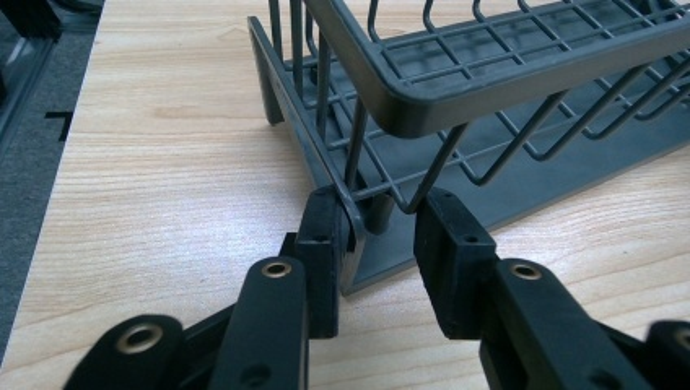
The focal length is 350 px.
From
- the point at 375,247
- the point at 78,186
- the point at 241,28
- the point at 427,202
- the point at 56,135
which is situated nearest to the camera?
the point at 427,202

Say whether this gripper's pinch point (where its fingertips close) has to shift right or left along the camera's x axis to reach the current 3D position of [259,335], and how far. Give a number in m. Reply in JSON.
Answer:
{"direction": "left", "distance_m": 0.023}

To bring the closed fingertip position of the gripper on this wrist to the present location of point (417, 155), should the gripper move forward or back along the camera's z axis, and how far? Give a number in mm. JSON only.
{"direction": "forward", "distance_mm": 43}

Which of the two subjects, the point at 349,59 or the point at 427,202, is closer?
the point at 349,59

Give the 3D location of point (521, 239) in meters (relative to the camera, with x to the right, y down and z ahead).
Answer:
(0.080, 0.020, 0.160)

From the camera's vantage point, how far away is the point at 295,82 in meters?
0.12

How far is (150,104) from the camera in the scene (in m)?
0.17

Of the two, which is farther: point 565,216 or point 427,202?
point 565,216

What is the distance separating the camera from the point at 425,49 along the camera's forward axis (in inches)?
7.12

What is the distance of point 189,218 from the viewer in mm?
147

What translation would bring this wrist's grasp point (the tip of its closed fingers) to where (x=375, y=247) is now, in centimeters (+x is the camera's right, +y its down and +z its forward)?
(0.1, 1.2, 1.5)

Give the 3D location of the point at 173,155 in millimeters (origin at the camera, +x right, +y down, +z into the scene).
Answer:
(-79, -18, 161)

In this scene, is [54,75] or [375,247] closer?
[375,247]

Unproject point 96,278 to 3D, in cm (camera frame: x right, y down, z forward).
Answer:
(-9.4, 3.2, 13.2)

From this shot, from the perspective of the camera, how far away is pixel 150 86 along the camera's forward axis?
180mm

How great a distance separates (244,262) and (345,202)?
0.224 ft

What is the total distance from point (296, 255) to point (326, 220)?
0.040ft

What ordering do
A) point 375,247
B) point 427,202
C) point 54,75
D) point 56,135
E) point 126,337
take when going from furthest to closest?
1. point 54,75
2. point 56,135
3. point 375,247
4. point 427,202
5. point 126,337

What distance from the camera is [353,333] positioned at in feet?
0.44

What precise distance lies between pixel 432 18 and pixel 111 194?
0.21 meters

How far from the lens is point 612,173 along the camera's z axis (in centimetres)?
17.5

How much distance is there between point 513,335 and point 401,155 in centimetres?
10.4

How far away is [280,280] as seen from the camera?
6.6 cm

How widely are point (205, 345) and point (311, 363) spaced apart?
73 millimetres

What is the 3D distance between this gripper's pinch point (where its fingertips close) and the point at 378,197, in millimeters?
7

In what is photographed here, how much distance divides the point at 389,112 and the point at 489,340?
0.161 ft

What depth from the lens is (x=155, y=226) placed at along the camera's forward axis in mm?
144
